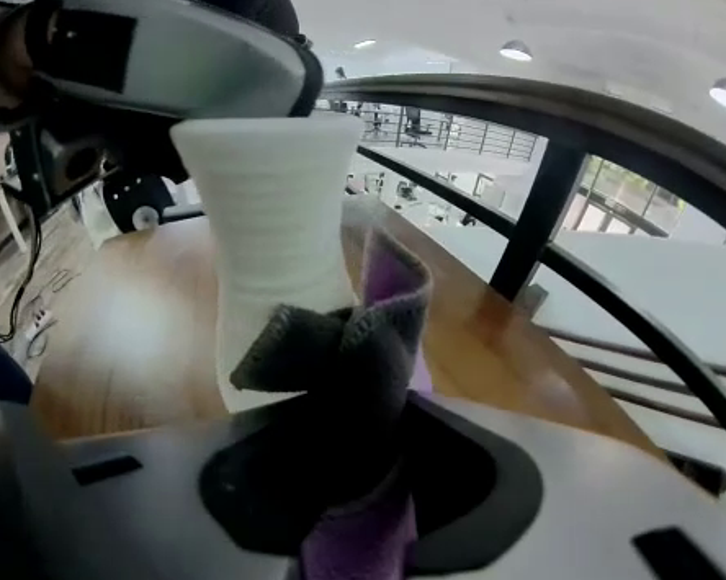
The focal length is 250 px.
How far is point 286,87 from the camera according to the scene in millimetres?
47

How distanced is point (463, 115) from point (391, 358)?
1.583 feet

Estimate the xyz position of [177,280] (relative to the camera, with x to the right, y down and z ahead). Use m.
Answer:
(-0.257, -0.010, 0.298)

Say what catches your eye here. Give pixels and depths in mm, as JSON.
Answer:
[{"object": "white flower pot", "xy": [273, 240], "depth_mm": 68}]

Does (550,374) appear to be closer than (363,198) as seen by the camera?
Yes

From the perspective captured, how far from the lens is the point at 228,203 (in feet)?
0.194

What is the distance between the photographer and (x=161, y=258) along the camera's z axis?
1.076 feet

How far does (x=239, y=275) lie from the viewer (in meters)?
0.077

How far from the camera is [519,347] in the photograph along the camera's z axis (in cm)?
25.9

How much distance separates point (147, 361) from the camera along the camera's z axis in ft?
0.671

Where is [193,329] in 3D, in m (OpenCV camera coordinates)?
(-0.186, 0.045, 0.242)

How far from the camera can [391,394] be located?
0.294ft

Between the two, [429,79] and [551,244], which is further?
[429,79]

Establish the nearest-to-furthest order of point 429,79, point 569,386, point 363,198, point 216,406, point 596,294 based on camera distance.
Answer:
point 216,406
point 569,386
point 596,294
point 429,79
point 363,198

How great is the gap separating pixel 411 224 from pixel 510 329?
0.287m

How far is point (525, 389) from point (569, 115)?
0.339m

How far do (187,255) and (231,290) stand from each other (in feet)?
1.144

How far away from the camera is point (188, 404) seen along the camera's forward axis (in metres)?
0.183
